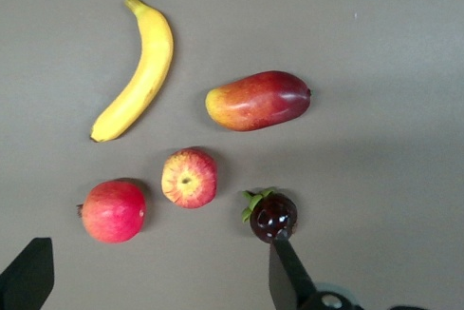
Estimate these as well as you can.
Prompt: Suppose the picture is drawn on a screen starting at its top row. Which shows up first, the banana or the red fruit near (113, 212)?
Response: the banana

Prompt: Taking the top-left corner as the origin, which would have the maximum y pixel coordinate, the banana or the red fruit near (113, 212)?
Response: the red fruit

